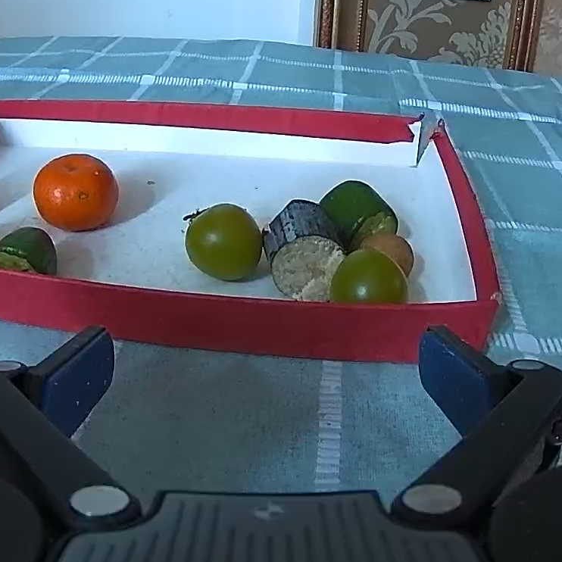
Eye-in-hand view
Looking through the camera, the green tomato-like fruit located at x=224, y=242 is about 0.25 m away.
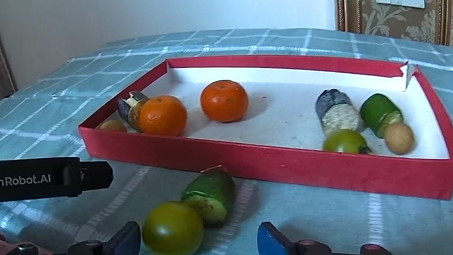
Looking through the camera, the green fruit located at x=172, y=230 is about 0.14 m away.
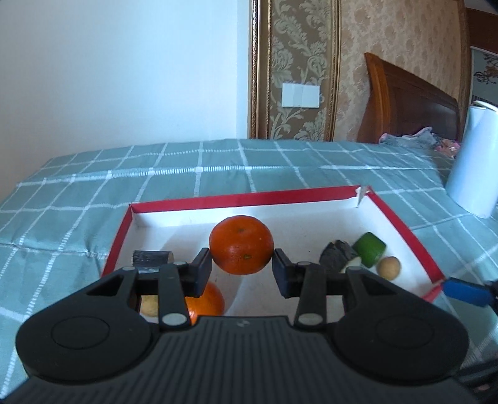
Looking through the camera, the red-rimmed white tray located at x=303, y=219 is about 0.29 m away.
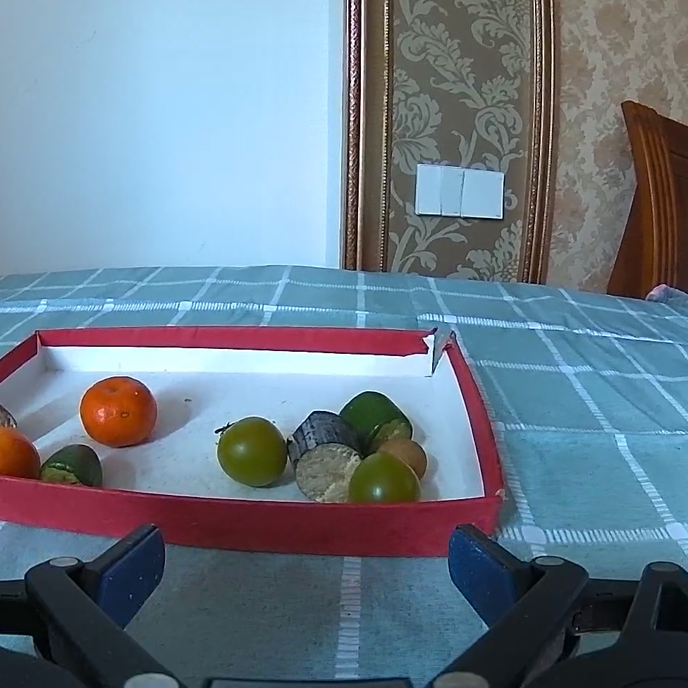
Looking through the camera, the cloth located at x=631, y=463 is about 0.28 m away.
